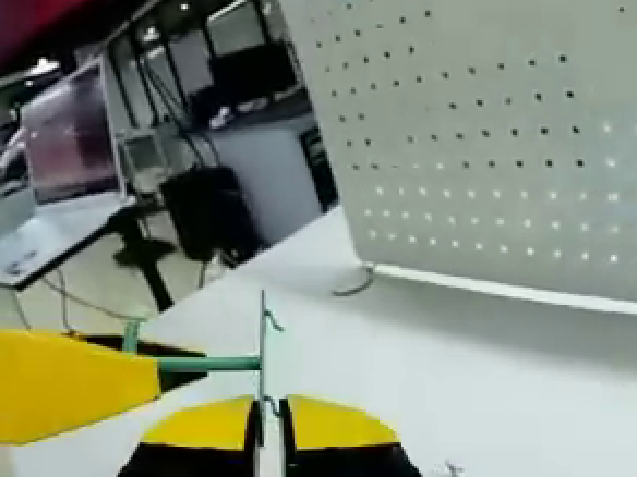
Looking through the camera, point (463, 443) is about 27.3 cm away.
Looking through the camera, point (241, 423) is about 9.3 cm away.
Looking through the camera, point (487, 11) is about 29.4 cm away.
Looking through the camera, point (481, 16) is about 29.9 cm away.
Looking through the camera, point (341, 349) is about 41.1 cm away.
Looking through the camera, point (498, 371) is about 32.3 cm away.
